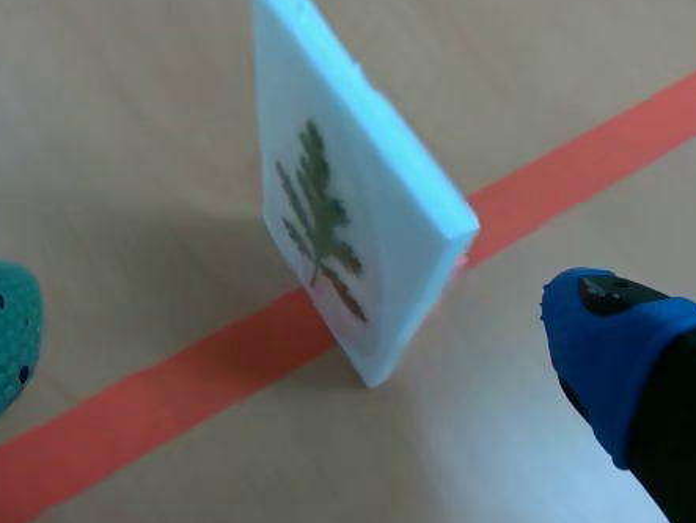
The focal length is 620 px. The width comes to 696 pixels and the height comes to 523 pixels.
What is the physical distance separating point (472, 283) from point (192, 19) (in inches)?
5.17

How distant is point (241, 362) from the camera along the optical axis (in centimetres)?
17.0

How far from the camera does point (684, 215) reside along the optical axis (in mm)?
199

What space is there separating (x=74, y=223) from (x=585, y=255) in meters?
0.155

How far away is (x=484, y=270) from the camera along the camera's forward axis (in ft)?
0.611

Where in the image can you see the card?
[351, 237]

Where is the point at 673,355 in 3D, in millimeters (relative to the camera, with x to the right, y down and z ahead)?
(43, 13, 81)

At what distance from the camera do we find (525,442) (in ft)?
0.552

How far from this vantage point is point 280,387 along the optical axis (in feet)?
0.552

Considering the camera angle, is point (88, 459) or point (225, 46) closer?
point (88, 459)

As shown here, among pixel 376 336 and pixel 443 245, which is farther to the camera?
pixel 376 336

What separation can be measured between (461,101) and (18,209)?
14.4 cm

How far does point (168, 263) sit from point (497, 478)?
0.361 ft

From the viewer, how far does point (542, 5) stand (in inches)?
8.98

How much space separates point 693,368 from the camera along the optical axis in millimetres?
77

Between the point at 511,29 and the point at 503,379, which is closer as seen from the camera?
the point at 503,379

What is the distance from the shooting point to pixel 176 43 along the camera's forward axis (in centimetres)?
20.9

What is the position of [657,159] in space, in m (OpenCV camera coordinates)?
(0.105, -0.035, 0.207)
